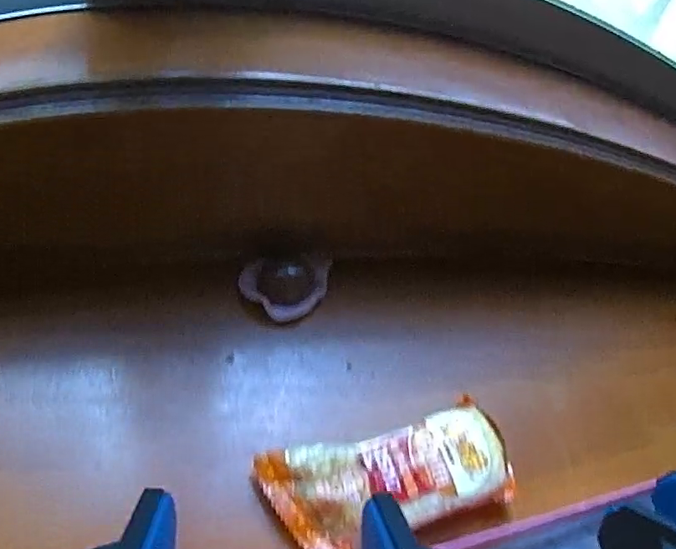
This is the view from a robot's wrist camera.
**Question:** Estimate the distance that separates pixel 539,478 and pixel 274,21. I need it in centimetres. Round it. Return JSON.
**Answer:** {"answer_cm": 28}

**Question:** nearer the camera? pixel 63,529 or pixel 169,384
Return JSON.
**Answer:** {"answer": "pixel 63,529"}

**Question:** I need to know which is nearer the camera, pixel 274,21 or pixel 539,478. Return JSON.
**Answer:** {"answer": "pixel 539,478"}

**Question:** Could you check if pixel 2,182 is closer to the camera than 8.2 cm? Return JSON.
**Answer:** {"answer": false}

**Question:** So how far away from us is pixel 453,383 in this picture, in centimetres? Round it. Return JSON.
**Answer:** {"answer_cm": 25}

